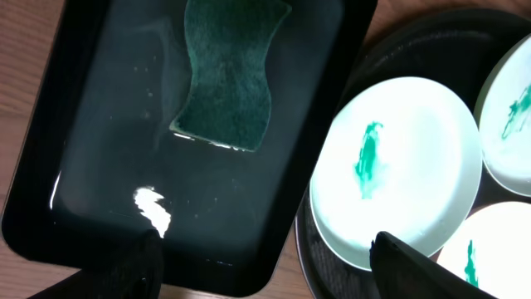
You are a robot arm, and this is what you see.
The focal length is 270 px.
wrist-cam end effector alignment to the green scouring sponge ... 2.5 centimetres left, 6.7 centimetres up
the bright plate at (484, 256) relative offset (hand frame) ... 24.8 centimetres right, 17.1 centimetres down, 15.1 centimetres forward
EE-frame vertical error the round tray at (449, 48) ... 4.7 centimetres up
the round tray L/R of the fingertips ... Right
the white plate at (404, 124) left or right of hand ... Right
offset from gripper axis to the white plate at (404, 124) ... 13.3 centimetres right, 2.0 centimetres down
